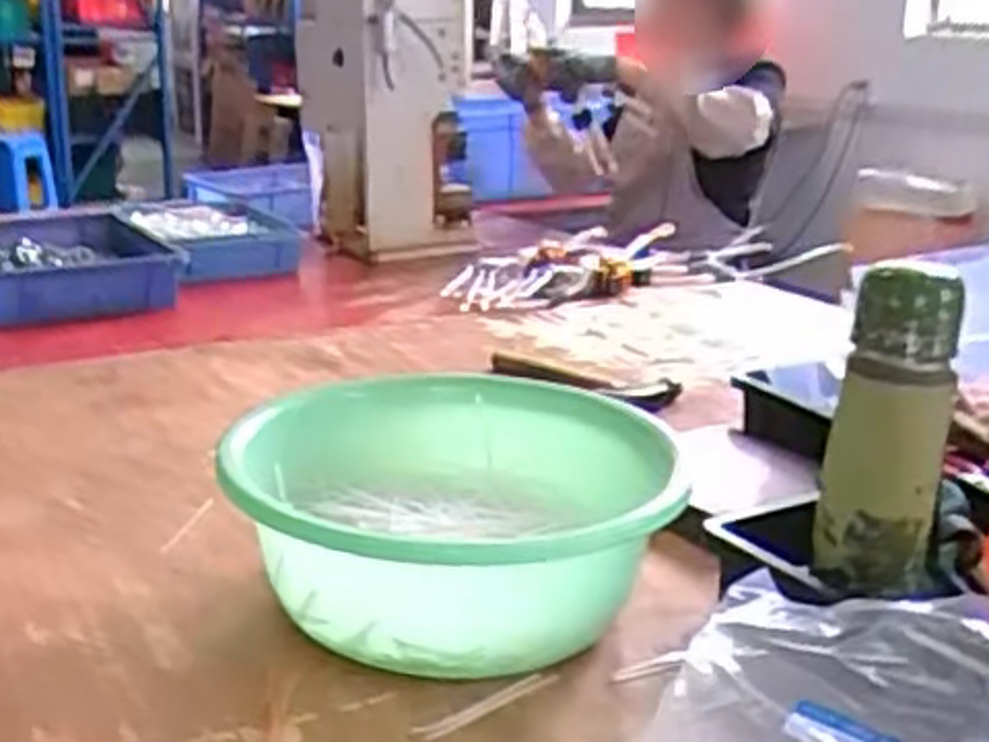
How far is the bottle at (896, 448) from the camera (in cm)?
77.2
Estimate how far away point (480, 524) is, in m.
0.78
